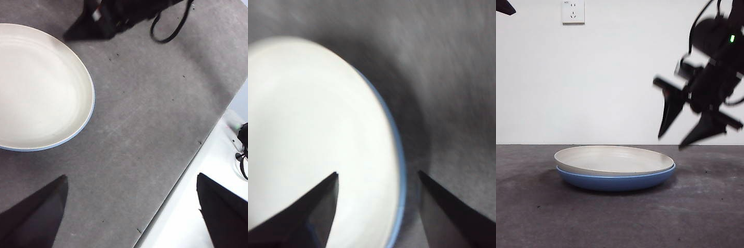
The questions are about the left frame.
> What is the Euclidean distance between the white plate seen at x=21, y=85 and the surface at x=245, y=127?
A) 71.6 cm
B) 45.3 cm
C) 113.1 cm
B
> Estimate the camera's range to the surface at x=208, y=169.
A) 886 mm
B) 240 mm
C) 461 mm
C
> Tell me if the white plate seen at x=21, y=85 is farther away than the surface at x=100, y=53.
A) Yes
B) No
B
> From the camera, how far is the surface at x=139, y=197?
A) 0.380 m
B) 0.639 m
A
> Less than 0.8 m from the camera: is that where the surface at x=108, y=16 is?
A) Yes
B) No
A
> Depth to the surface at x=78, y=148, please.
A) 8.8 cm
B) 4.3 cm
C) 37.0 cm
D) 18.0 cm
C
